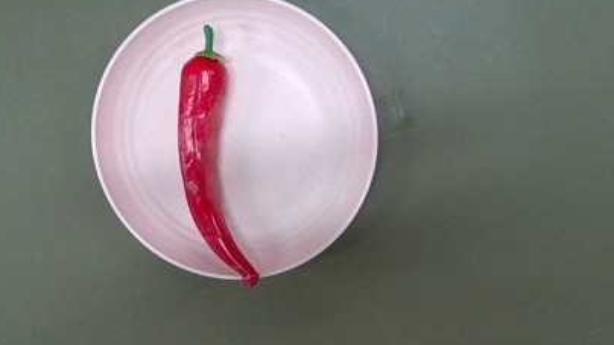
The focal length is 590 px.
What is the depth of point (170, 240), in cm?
42.4
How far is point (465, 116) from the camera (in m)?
0.414
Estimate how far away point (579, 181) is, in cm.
41.6
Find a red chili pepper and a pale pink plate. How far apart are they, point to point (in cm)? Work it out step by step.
Red chili pepper: at (204, 72), depth ≈ 39.9 cm
Pale pink plate: at (298, 142), depth ≈ 41.8 cm
Offset across the image ≈ 7.9 cm
Depth offset = 41.8 − 39.9 = 1.9 cm
Total distance = √(offset across the image² + depth offset²) = √(7.9² + 1.9²) = 8.1 cm
